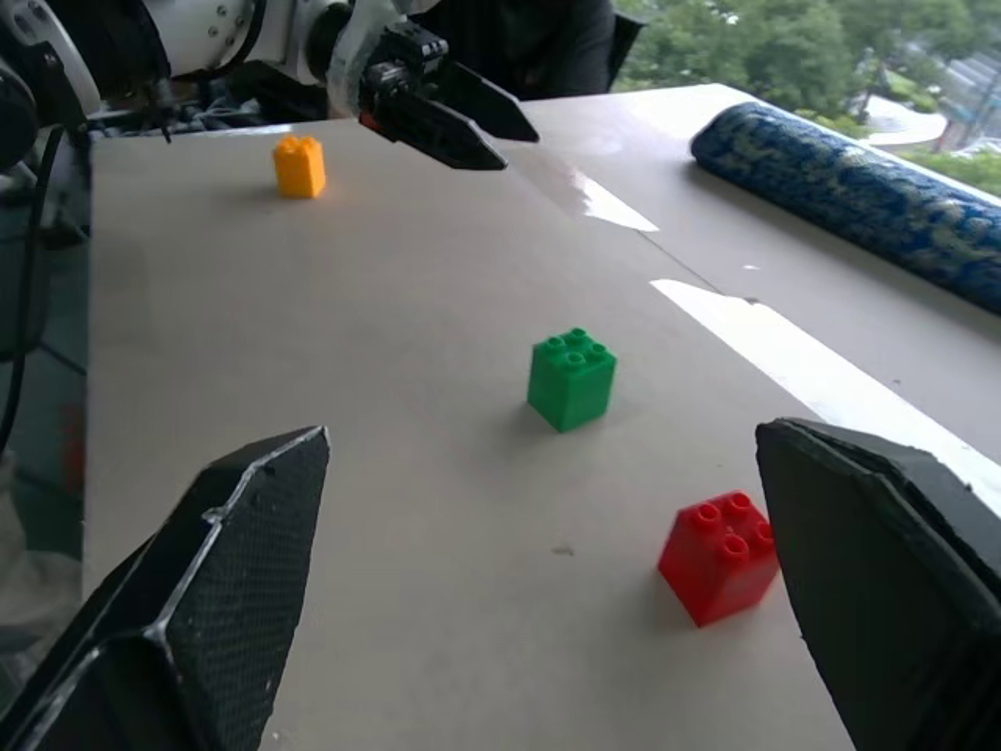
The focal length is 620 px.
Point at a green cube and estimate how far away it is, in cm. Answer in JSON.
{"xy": [571, 363], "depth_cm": 28.0}
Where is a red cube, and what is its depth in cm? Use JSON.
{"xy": [717, 564], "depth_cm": 20.9}
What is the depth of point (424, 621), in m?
0.222
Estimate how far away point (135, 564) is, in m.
0.062
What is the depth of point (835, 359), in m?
0.356
